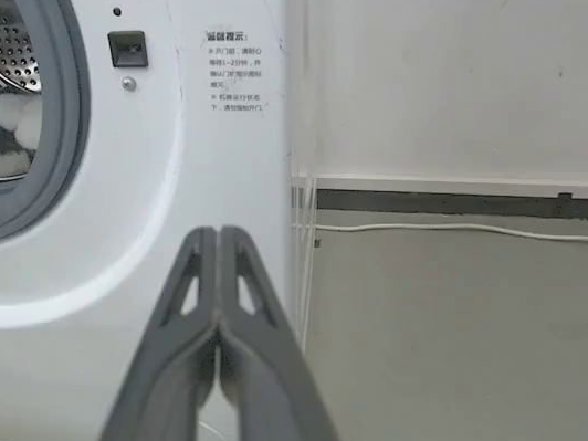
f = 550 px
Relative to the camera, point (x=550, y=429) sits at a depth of 66.0 centimetres.
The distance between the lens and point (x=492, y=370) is 72.4 centimetres.
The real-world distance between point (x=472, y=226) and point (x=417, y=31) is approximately 33.3 centimetres.
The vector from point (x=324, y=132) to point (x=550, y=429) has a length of 51.7 centimetres.
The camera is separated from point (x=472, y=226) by 94.4 centimetres.
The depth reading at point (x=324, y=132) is 91.0 centimetres.
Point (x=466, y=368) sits 72.6 centimetres from the camera.
